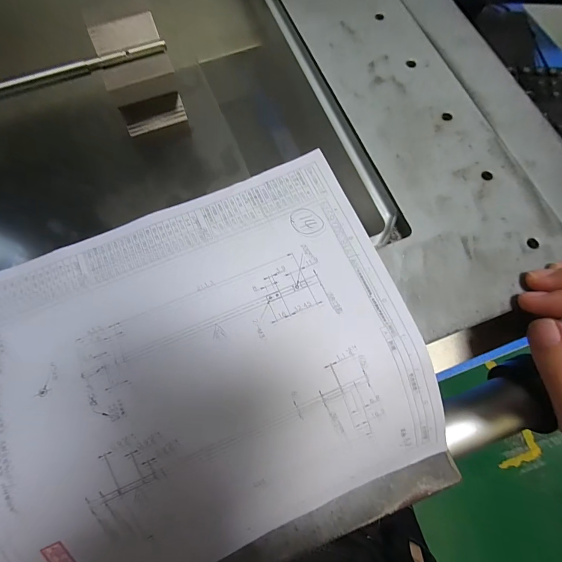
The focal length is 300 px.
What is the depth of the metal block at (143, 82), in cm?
17.7
